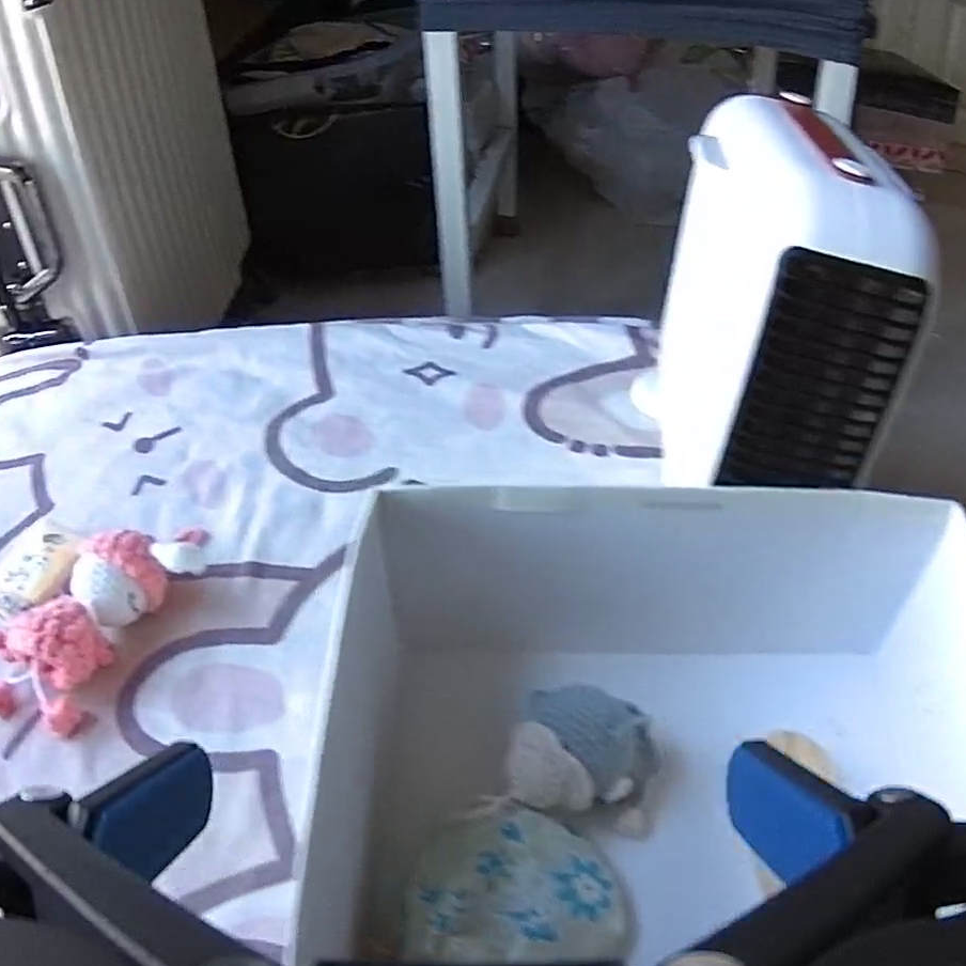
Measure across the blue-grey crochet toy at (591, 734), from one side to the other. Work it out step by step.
Actual size ≈ 5.4 cm
Opposite edges: (569, 812), (604, 691)
Size in pixels = sqrt((604 - 569)^2 + (812 - 691)^2) = 126 px
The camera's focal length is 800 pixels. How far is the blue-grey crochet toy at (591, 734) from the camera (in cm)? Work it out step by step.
Depth = focal length * actual size / size in pixels = 800 * 5.4 / 126 = 34.3 cm
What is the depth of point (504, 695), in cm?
38.9
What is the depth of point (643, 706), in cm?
38.3
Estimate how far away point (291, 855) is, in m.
0.337
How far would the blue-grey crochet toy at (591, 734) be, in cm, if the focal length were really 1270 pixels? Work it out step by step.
Depth = focal length * actual size / size in pixels = 1270 * 5.4 / 126 = 54.4 cm
